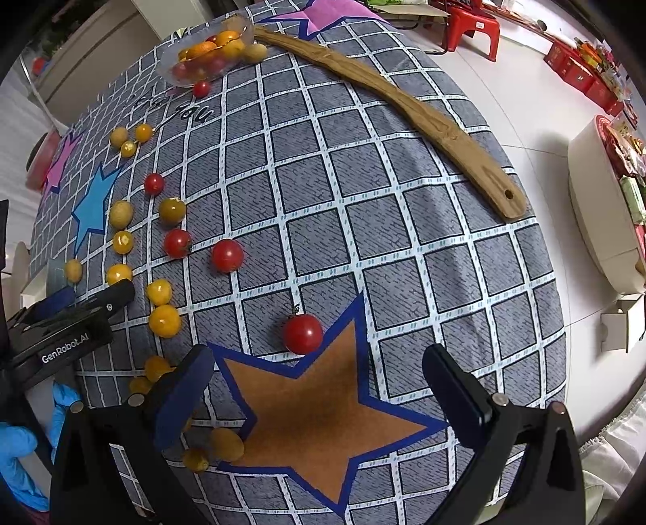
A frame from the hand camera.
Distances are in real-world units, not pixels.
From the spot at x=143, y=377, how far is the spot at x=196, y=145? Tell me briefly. Looks like 0.203 m.
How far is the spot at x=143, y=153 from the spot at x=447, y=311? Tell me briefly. They're about 0.314 m apart.
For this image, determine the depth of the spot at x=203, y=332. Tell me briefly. That's 0.155 m.
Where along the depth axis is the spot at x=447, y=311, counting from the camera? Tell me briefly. The depth is 0.134 m.
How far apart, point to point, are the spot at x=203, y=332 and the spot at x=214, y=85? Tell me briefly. It's about 0.259 m.
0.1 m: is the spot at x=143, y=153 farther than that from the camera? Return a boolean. True
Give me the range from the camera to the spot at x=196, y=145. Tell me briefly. Roughly 0.183 m.
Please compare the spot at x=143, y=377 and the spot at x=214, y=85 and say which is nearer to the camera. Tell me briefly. The spot at x=143, y=377 is the nearer one.
